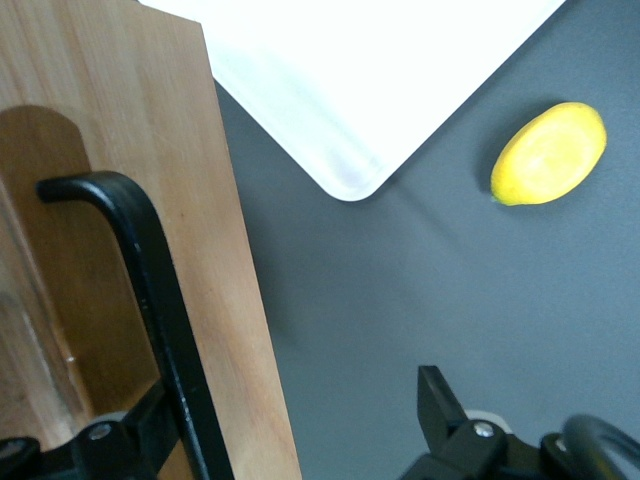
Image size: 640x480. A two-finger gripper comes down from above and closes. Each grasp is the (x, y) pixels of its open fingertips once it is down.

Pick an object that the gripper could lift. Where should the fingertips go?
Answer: [[500, 125], [580, 187]]

